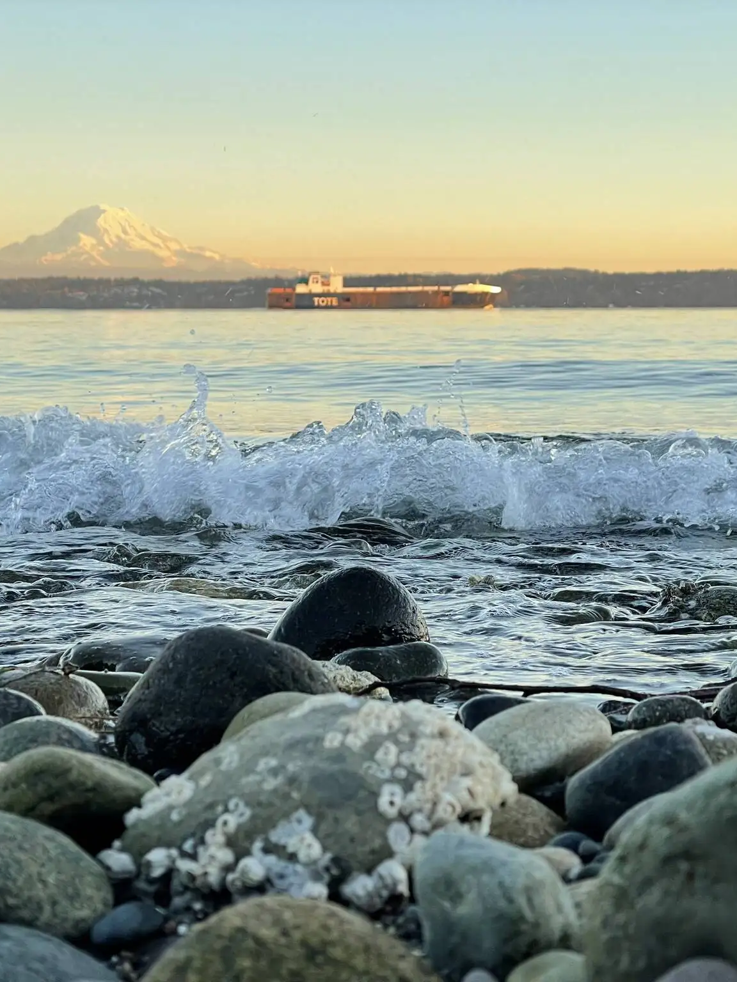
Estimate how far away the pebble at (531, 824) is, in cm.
265.0
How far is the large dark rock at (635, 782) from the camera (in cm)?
268.2
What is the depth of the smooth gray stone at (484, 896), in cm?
192.2
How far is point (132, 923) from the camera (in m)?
2.143
